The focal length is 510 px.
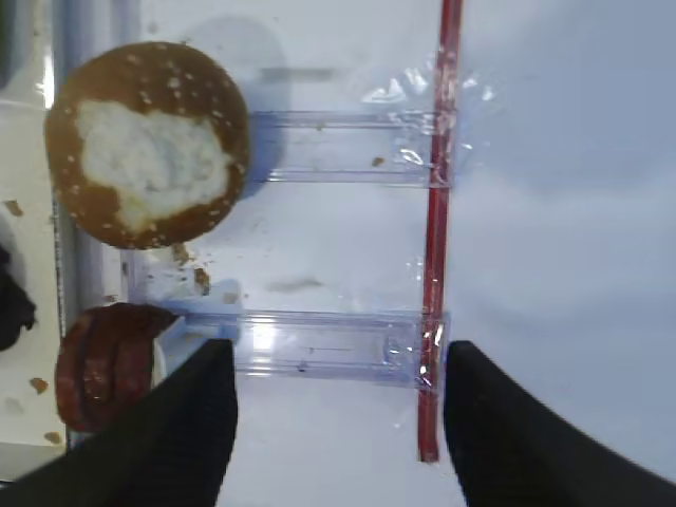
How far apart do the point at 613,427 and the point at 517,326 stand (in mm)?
74

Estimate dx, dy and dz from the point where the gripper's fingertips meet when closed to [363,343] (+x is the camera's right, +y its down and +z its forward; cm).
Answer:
(1.3, 2.5, 16.2)

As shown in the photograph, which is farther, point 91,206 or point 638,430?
point 638,430

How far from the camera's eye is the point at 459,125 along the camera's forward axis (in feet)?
0.84

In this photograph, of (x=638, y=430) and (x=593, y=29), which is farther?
(x=638, y=430)

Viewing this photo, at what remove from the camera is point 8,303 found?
0.942 ft

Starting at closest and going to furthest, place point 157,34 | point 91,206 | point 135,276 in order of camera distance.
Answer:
point 91,206, point 157,34, point 135,276

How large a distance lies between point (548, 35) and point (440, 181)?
8.4 centimetres

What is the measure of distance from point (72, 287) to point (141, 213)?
0.333ft

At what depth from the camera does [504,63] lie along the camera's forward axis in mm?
251

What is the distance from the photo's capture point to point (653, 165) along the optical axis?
251 millimetres

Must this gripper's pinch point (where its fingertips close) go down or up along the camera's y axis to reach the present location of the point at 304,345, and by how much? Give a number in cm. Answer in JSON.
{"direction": "down", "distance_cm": 2.7}

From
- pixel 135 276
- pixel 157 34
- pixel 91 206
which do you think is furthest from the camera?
pixel 135 276

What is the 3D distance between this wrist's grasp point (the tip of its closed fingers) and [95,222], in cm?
14.3

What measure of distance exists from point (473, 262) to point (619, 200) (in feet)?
0.25

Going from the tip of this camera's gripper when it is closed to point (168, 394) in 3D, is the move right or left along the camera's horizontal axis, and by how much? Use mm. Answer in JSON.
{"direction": "left", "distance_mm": 30}

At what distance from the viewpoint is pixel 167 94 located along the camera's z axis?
7.92 inches

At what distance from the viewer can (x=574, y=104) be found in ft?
0.82

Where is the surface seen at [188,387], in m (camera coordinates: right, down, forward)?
(-0.028, 0.027, 0.094)

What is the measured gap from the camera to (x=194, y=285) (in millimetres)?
285

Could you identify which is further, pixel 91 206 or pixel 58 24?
pixel 58 24

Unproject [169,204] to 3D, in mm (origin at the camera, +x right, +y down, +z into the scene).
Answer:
(-71, -14, 215)

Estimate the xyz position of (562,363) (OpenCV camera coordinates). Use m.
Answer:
(0.116, 0.066, 0.271)

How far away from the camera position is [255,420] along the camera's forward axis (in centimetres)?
9.3

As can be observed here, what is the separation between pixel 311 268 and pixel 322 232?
0.02 meters

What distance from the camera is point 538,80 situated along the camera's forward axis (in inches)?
9.86

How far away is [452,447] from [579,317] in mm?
219
